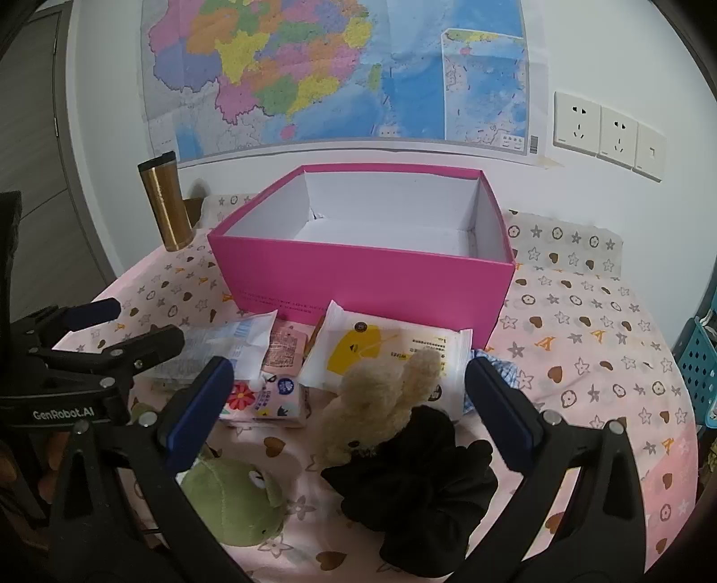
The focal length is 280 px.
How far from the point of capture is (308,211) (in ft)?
1.552

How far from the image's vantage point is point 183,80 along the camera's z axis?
42.6cm

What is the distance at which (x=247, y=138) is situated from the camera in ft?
1.553

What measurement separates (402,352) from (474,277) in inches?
3.17

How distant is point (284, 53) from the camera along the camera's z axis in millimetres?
347

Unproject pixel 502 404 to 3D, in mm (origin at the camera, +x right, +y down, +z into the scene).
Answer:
(50, 40, 73)

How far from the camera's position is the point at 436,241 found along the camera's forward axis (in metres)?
0.391

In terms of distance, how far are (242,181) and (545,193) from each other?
582 mm

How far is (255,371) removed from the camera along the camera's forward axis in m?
0.198

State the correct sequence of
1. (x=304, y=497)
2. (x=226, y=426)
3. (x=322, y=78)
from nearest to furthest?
(x=304, y=497) < (x=226, y=426) < (x=322, y=78)

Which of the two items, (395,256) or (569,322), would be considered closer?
(395,256)

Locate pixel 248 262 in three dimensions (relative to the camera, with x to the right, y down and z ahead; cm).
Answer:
(-9.7, -1.9, 25.8)

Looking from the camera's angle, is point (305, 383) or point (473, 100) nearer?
point (305, 383)

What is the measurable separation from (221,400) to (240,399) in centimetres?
12.1

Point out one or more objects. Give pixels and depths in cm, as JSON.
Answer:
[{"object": "gold tumbler", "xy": [166, 202], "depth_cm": 43.2}, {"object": "tan plush bunny", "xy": [381, 399], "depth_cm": 11.9}, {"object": "black scrunchie", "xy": [417, 480], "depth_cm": 12.4}, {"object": "pink flowered tissue pack", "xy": [269, 395], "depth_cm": 19.3}, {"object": "green plush frog", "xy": [233, 493], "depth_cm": 11.2}]

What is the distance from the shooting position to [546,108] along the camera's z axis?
26.3 cm

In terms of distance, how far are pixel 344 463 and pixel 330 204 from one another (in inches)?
15.80

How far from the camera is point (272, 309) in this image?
0.295 meters
